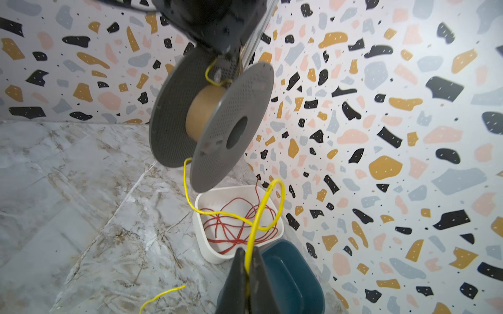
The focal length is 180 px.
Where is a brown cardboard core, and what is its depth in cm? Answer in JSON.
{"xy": [203, 106], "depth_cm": 23.3}
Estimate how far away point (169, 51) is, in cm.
55.1
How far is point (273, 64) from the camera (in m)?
0.63
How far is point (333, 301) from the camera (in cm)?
49.6
